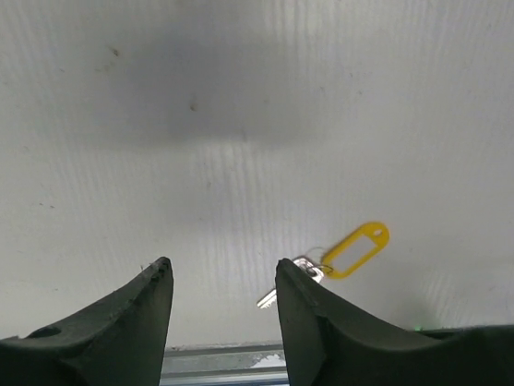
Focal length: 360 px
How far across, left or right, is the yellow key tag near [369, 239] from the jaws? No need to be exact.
Around 4 in right.
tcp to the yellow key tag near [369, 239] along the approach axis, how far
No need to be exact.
2 in along the approach axis.
